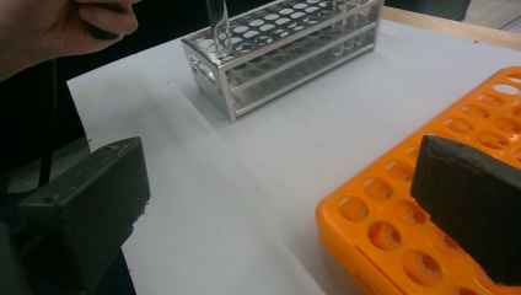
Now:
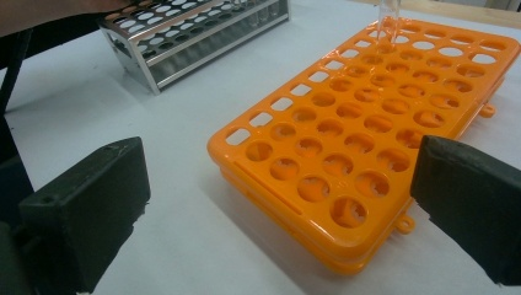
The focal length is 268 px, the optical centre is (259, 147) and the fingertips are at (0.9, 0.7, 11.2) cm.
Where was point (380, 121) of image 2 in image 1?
out of view
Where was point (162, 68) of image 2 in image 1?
[243, 96]
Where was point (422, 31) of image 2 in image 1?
out of view
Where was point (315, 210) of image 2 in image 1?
out of view
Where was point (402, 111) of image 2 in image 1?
out of view
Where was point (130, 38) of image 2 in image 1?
[221, 66]
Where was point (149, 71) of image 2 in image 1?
[231, 99]
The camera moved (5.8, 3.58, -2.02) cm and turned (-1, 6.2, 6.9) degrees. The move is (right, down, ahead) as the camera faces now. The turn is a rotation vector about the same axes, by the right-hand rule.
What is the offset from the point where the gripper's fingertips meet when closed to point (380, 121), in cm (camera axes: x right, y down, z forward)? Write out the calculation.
In image 1: out of view, so can't triangulate
Depth by eye ≈ 18.0 cm
Right of the camera = (x - centre x) * depth / focal length = (380 - 259) * 18.0 / 268 = 8.1 cm
Down from the camera = (y - centre y) * depth / focal length = (121 - 147) * 18.0 / 268 = -1.7 cm
Offset = (right, down, depth) - fingertips = (8.1, -1.7, 18.0) - (0.9, 0.7, 11.2) = (7.2, -2.4, 6.8) cm
Between the fingers? no
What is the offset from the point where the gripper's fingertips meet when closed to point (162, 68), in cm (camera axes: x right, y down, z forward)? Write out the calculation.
In image 1: (243, 96)
Lens distortion: small
With the camera's turn undone = (243, 96) rotated by (1, -6.2, -6.9) degrees = (207, 95)
Parallax in x = 207 - 162 = 45 px
Pixels from centre = 207 - 259 = -52 px
Depth = (focal length * move right - pixels from centre * move ahead) / parallax = (268 * 5.8 - (-52) * (-2.02)) / 45 = (1554.4 - 105.04) / 45 = 1449.36 / 45 = 32.2 cm
Right of the camera = (x - centre x) * depth / focal length = (162 - 259) * 32.2 / 268 = -11.7 cm
Down from the camera = (y - centre y) * depth / focal length = (68 - 147) * 32.2 / 268 = -9.5 cm
Offset = (right, down, depth) - fingertips = (-11.7, -9.5, 32.2) - (0.9, 0.7, 11.2) = (-12.6, -10.2, 21.0) cm
Between the fingers? no
